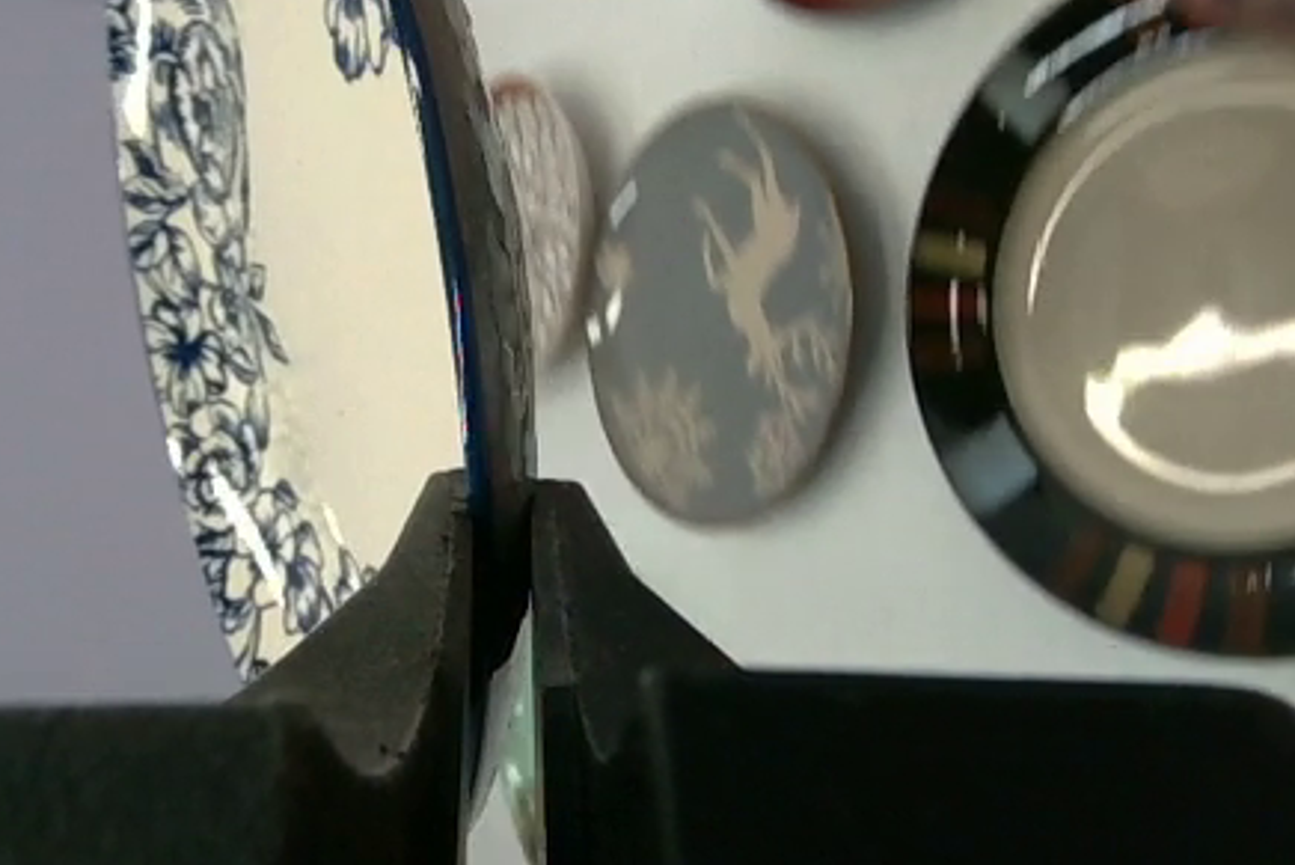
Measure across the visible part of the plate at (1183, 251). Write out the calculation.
Actual span ≈ 20.6 cm
Edges: (1179, 4), (1179, 646)
Span in pixels = 646 - 4 = 642 px
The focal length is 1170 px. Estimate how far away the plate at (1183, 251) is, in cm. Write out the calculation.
Distance from the camera = focal length * actual span / span in pixels = 1170 * 20.6 / 642 = 37.5 cm
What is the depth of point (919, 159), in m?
0.491
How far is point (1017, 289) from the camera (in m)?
0.435
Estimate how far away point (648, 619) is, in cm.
9.5
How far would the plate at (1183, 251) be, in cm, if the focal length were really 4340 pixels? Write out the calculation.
Distance from the camera = focal length * actual span / span in pixels = 4340 * 20.6 / 642 = 139.3 cm
